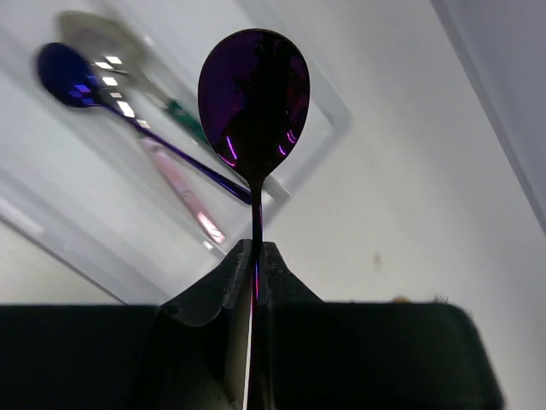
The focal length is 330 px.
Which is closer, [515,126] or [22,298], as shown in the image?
[22,298]

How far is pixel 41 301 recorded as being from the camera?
0.271 meters

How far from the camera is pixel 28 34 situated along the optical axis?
9.68 inches

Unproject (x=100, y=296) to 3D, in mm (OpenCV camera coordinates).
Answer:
(-148, 75, 289)

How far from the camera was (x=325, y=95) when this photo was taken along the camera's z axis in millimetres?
349

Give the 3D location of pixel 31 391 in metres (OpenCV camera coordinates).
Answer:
(-0.021, 0.016, 0.029)

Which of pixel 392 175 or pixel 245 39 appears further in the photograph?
pixel 392 175

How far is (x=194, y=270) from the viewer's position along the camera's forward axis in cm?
31.5

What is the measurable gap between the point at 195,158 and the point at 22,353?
0.929 ft

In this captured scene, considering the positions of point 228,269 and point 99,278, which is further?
point 99,278

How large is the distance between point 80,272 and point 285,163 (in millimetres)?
212

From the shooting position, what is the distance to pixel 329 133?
0.361 metres

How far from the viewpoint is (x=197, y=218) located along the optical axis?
1.005 ft

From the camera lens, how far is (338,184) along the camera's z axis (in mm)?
373

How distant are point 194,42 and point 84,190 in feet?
0.518

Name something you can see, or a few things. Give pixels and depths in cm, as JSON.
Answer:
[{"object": "dark blue spoon", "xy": [64, 69], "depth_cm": 24.6}, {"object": "silver spoon", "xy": [98, 32], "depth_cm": 25.8}, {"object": "pink-handled utensil", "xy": [183, 195], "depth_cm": 29.9}, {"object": "purple spoon", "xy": [254, 102], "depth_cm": 13.4}]

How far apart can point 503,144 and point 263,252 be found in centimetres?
50.8

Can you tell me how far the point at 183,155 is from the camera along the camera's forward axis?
297mm
